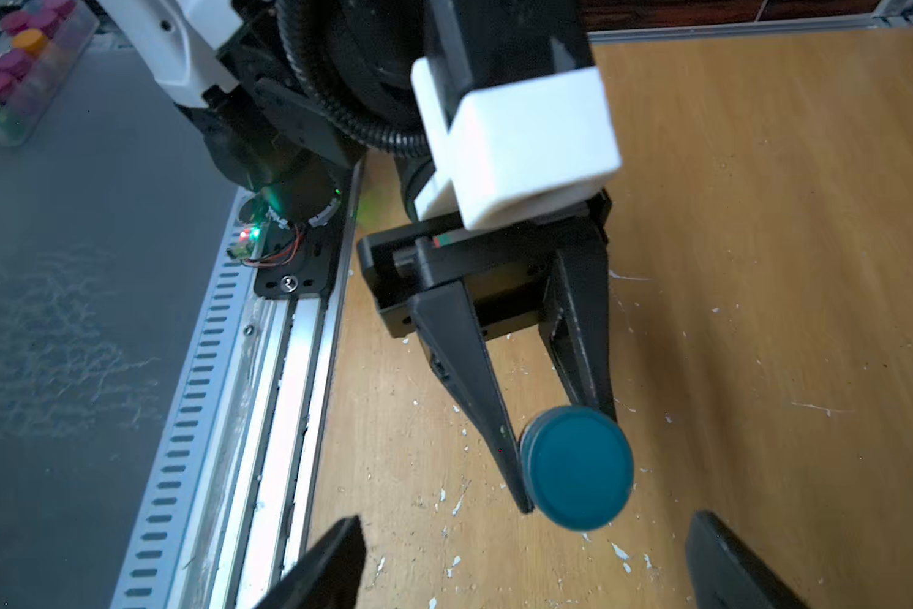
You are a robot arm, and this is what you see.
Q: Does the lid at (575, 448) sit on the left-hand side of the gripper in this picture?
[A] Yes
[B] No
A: B
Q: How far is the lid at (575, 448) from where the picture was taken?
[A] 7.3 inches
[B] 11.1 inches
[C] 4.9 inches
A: C
